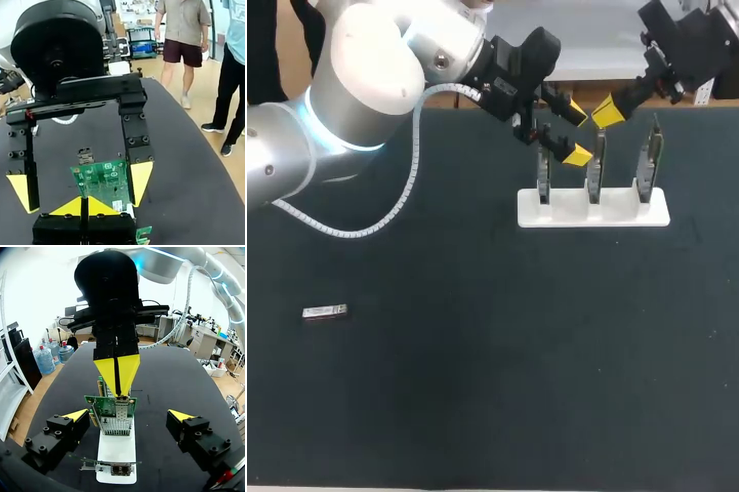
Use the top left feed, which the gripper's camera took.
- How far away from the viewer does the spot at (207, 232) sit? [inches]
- 8.0 inches
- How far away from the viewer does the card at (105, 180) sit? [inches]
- 6.9 inches
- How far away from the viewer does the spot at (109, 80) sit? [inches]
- 5.7 inches
